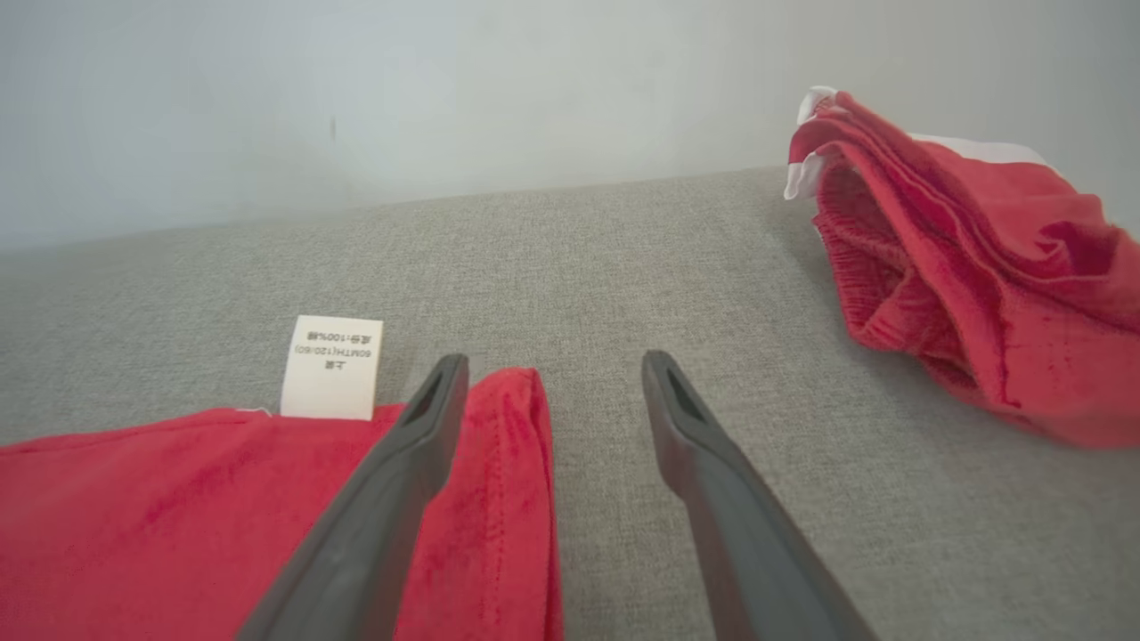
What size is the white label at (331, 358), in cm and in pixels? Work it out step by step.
True size ≈ 3.2 cm
Edge pixels: (326, 418), (336, 318)
Apparent size = √((336 − 326)² + (418 − 318)²) = 100 px
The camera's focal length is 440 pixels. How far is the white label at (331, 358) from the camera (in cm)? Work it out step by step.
Distance = focal length × true size / apparent size = 440 × 3.2 / 100 = 14.1 cm
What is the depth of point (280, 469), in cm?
13.1
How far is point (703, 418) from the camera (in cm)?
8.7
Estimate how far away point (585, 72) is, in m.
0.355
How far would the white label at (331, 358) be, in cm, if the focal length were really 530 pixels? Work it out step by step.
Distance = focal length × true size / apparent size = 530 × 3.2 / 100 = 17.0 cm
